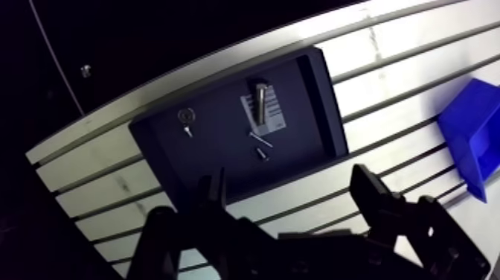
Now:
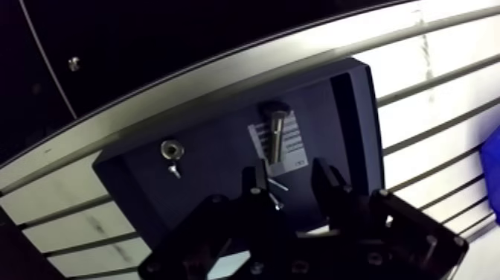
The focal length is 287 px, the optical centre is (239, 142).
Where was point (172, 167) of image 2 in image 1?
[186, 128]
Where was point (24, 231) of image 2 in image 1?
[57, 198]
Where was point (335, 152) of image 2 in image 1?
[306, 116]
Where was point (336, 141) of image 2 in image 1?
[306, 108]
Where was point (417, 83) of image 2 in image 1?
[368, 63]
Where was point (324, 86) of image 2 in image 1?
[293, 66]
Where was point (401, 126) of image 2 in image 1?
[359, 98]
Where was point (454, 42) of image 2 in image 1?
[399, 31]
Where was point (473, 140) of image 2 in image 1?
[429, 111]
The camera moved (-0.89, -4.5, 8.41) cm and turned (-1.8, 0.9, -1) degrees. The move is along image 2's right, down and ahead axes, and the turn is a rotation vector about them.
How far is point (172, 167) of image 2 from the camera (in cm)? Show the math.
Same point in image 1: (186, 128)
Lens distortion: small
Without the rotation = (186, 128) rotated by (1.8, -0.9, 1) degrees = (182, 118)
Parallax in y = 118 - 167 = -49 px
Pixels from centre = 118 - 142 = -24 px
Depth = (focal length × move down - pixels from centre × move ahead) / parallax = (287 × (-4.5) - (-24) × 8.41) / (-49) = (-1291.5 - (-201.84)) / (-49) = -1089.66 / (-49) = 22.2 cm
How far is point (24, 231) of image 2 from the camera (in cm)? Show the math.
Same point in image 1: (57, 198)
Lens distortion: too large to triangulate
Estimated depth ≈ 26.6 cm
